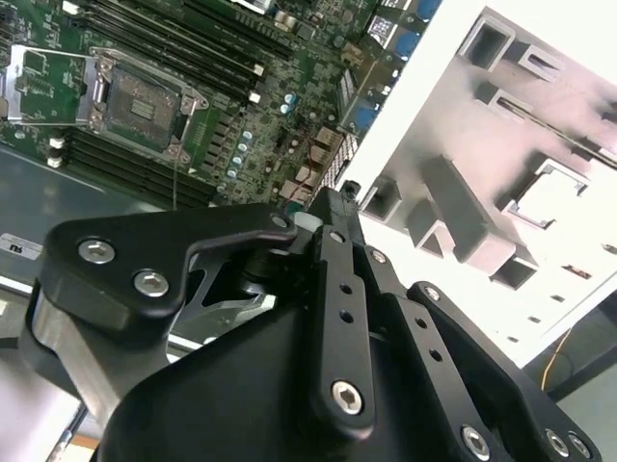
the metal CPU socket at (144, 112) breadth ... 5.9 centimeters.
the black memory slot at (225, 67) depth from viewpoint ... 31.1 centimeters.
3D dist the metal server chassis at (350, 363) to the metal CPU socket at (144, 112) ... 32.8 centimeters.
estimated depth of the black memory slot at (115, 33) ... 30.0 centimeters.
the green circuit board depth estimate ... 31.9 centimeters.
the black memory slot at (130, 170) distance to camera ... 36.2 centimeters.
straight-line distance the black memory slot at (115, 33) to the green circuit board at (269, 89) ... 12.8 centimeters.
